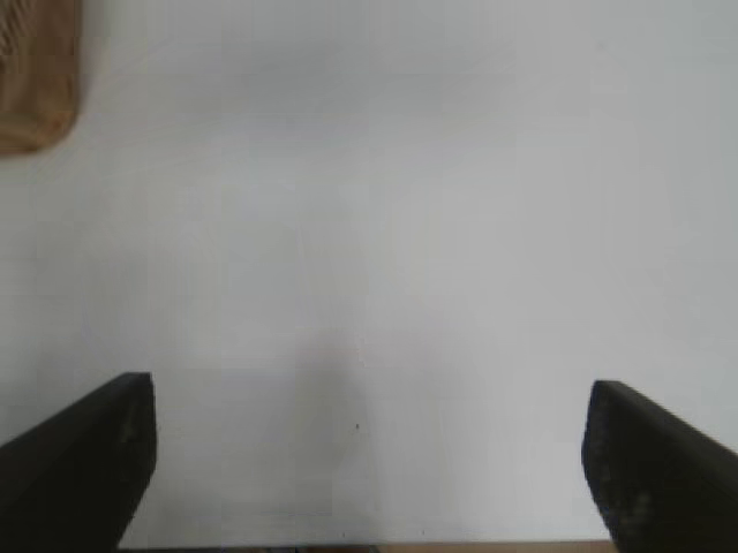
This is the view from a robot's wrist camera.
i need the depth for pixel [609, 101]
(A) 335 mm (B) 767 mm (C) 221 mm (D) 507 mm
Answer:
(A) 335 mm
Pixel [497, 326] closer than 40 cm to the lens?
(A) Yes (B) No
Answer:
(A) Yes
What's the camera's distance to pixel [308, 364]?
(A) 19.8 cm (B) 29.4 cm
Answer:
(B) 29.4 cm
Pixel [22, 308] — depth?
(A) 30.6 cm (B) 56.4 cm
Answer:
(A) 30.6 cm
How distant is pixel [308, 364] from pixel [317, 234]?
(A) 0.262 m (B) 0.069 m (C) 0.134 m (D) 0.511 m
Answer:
(B) 0.069 m
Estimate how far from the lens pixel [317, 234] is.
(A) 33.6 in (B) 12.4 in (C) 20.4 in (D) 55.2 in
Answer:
(B) 12.4 in
